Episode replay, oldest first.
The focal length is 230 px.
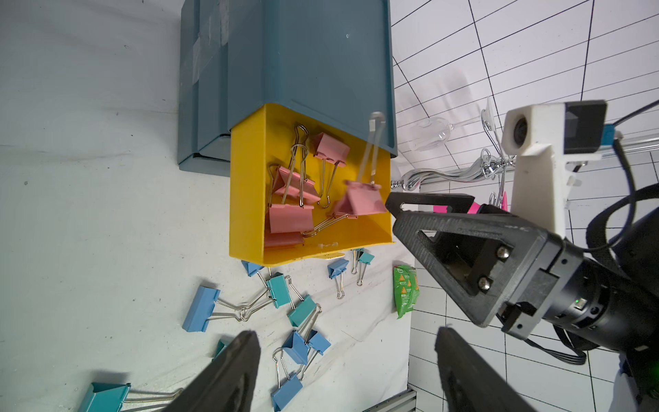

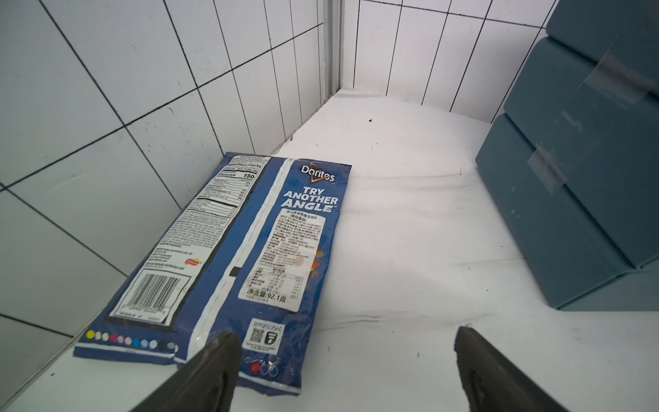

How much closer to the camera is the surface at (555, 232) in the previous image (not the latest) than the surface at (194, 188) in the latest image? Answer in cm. 15.9 cm
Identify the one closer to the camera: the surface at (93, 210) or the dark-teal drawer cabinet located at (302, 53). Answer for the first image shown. the dark-teal drawer cabinet located at (302, 53)
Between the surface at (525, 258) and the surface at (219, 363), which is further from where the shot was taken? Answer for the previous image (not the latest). the surface at (525, 258)
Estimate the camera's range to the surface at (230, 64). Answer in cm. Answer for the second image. 28.2 cm
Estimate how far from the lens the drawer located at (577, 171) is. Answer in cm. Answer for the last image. 18.8 cm
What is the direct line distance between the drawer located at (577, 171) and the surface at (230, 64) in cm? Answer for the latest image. 36.6 cm
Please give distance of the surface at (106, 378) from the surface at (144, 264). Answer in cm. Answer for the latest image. 7.4 cm
